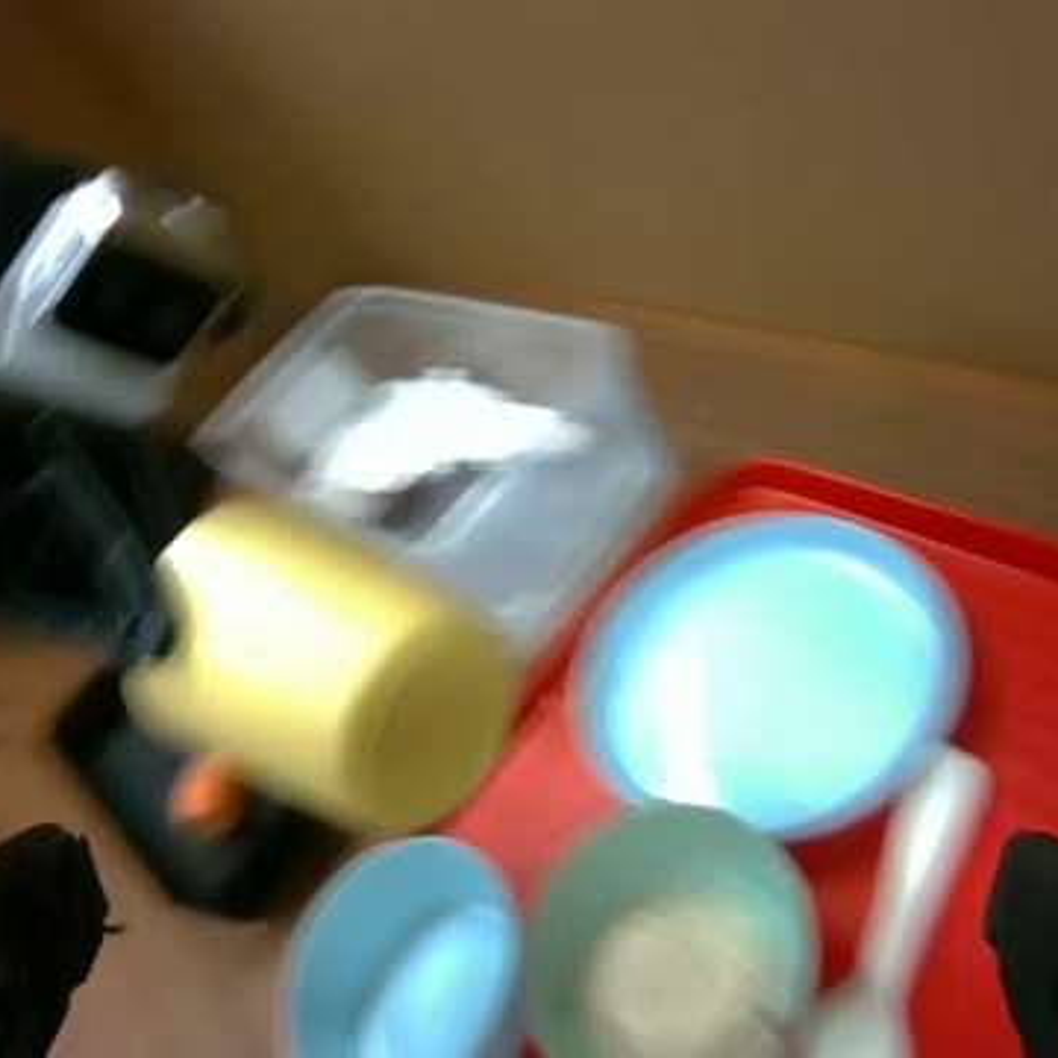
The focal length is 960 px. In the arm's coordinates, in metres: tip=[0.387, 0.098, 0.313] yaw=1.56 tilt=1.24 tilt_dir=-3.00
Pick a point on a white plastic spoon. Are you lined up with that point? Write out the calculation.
White plastic spoon: pixel (933, 797)
Where the gripper would land if it went straight down: below the image
Gap right in the image ≈ 0.037 m
Gap up in the image ≈ 0.159 m
Image right, in the arm's axes = (cos(yaw), sin(yaw)) = (cos(1.56), sin(1.56)) = (0.011, 1.000)
Image up, in the arm's axes = (-sin(yaw), cos(yaw)) = (-1.000, 0.011)
Move = gap right × image right + gap up × image up = 0.037 × (0.011, 1.000) + 0.159 × (-1.000, 0.011) = (-0.159, 0.039) m
New position = tip + move = (0.387, 0.098) + (-0.159, 0.039) = (0.228, 0.137) m
Distance to move = √((-0.159)² + 0.039²) = 0.164 m
Lined up (within 0.02 m)? 0.164 ≥ 0.02, so no
